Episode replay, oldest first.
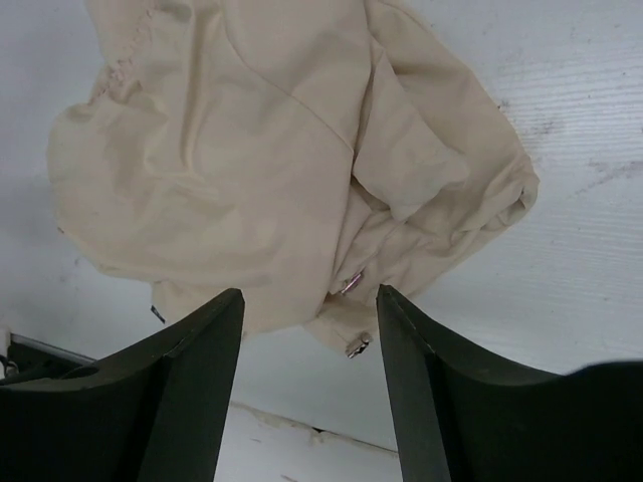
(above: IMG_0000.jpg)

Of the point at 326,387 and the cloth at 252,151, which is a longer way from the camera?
the point at 326,387
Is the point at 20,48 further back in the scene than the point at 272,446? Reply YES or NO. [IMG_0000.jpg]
YES
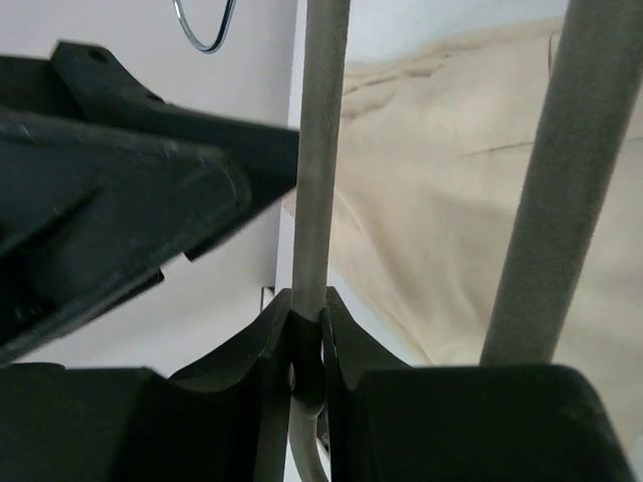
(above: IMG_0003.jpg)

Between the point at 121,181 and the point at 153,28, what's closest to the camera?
the point at 121,181
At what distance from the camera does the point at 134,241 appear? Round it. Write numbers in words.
ten centimetres
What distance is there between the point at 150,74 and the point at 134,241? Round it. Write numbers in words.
seventy-two centimetres
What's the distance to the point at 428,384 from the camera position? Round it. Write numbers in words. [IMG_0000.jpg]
eight centimetres
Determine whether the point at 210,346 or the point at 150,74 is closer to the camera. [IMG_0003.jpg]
the point at 150,74
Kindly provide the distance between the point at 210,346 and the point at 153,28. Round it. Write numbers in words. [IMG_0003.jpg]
sixty-four centimetres
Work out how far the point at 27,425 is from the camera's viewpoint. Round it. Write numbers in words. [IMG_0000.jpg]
five centimetres
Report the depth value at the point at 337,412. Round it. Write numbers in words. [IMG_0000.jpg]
thirty-four centimetres
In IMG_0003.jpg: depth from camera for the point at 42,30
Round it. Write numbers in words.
sixty-two centimetres
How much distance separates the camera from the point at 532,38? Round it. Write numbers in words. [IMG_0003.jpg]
twenty-three centimetres
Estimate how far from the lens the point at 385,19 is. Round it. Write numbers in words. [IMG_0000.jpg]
twenty-eight centimetres
